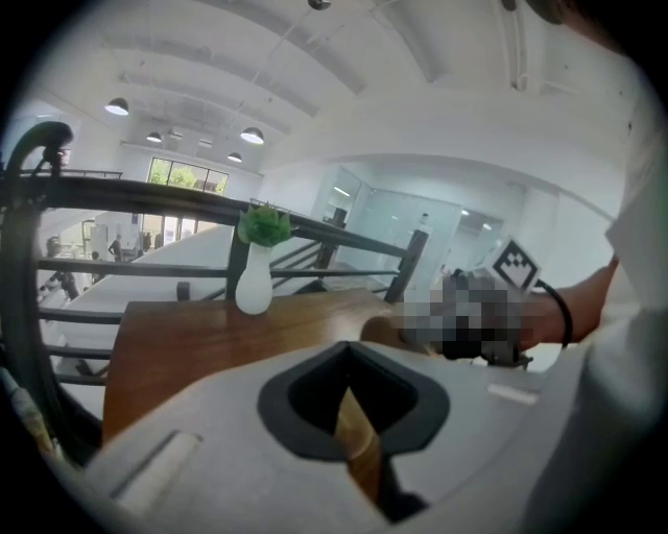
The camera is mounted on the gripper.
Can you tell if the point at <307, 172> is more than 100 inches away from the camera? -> yes
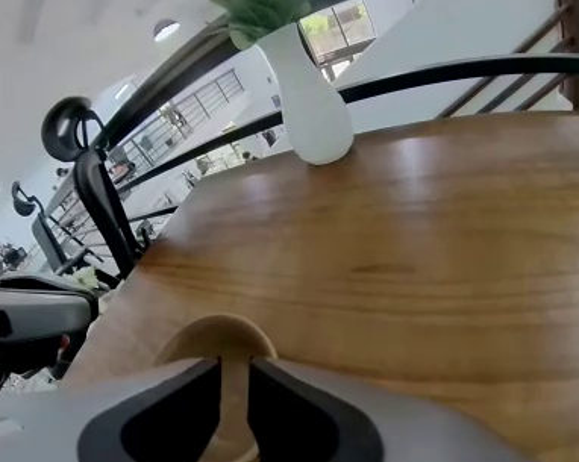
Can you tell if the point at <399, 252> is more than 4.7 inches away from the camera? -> yes
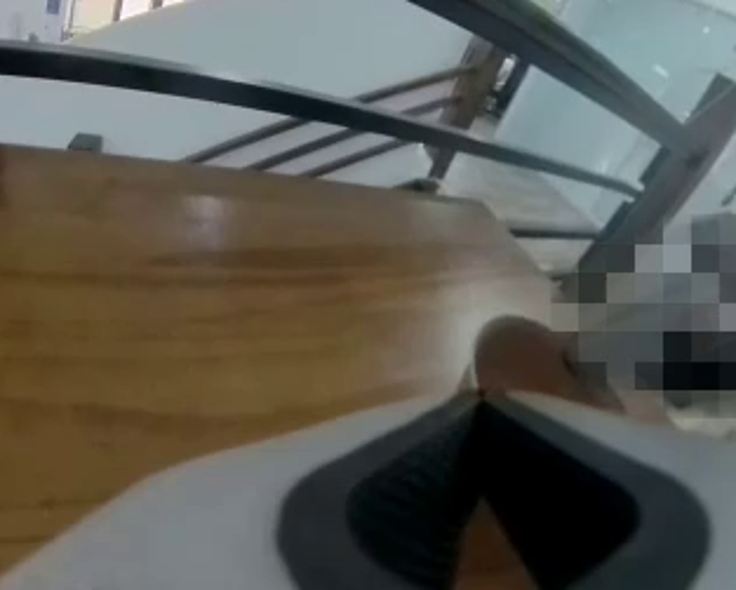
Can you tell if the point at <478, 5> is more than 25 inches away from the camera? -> no
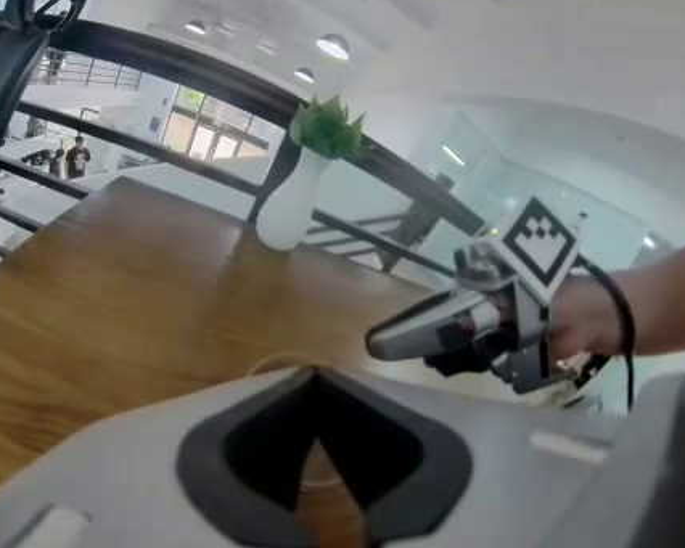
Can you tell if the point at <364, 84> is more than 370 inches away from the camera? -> no
